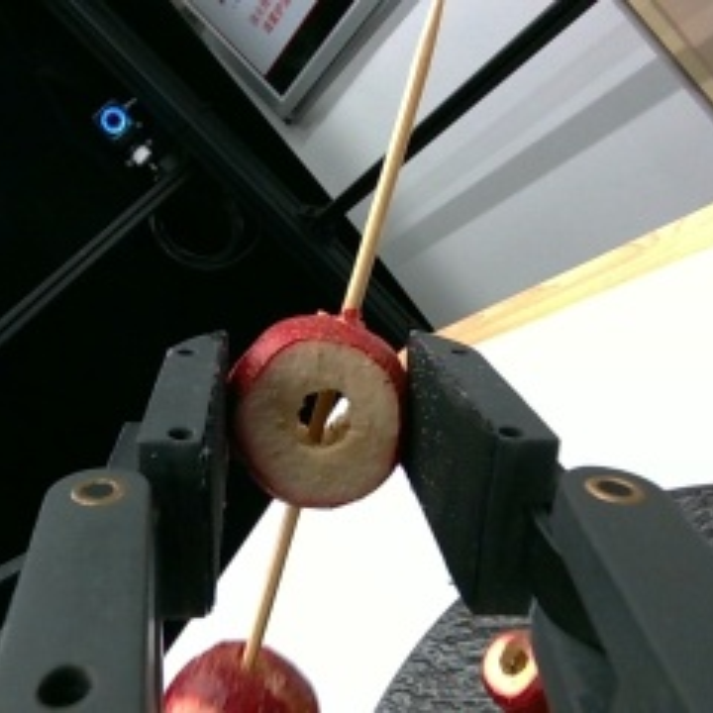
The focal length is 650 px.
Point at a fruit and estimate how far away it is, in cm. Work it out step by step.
Pixel: (316, 355)
Opposite edges: (317, 316), (317, 506)
Apparent size = 506 − 316 = 190 px
Actual size ≈ 3.1 cm
Distance = focal length × actual size ÷ apparent size = 650 × 3.1 ÷ 190 = 10.6 cm
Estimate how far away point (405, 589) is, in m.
0.335
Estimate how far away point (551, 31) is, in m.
1.014
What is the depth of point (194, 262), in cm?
152.4
